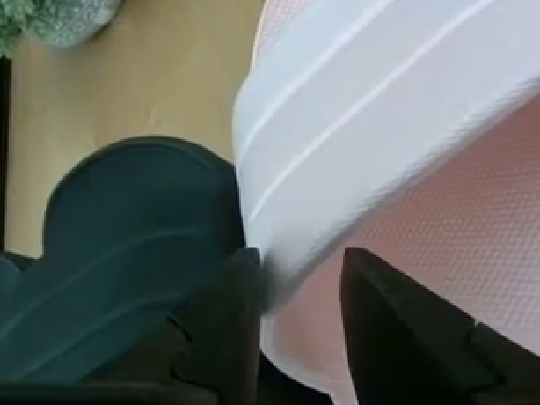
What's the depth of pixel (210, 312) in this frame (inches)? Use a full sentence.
The range from the camera to pixel (210, 312) is 3.0 in.
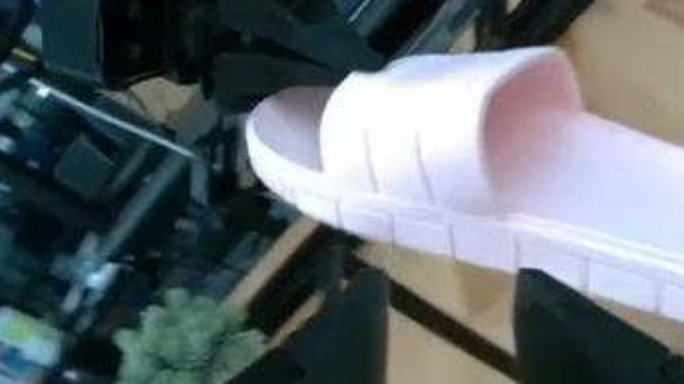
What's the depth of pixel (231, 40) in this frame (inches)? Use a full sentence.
The range from the camera to pixel (231, 40) is 12.2 in.
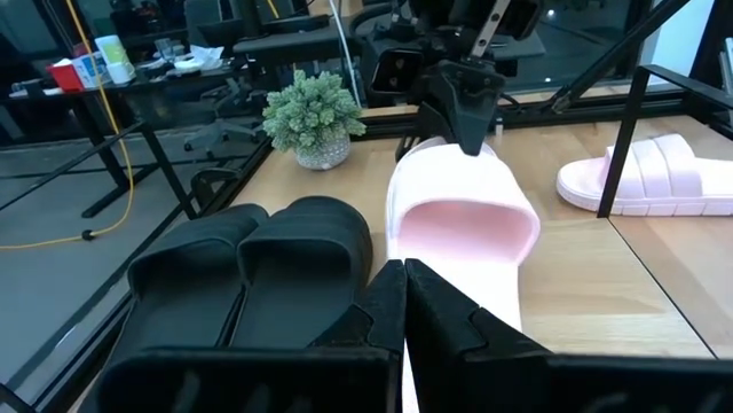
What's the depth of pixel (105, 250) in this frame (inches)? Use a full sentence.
The range from the camera to pixel (105, 250) is 83.1 in.
